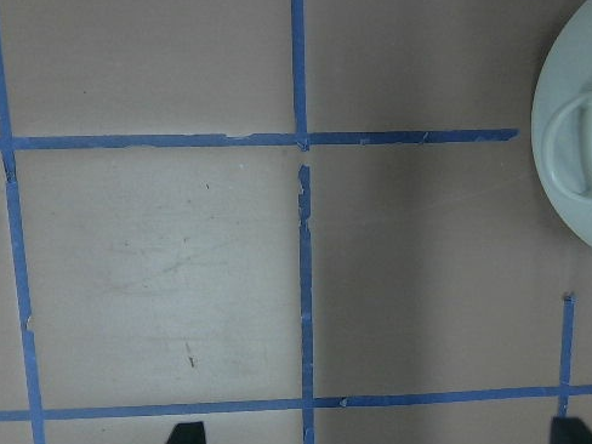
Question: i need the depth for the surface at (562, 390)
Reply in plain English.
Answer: It's 20.1 inches away.

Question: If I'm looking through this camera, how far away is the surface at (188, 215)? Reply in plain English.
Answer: About 18.8 inches from the camera.

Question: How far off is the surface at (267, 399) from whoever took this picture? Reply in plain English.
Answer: I'd estimate 20.0 inches.

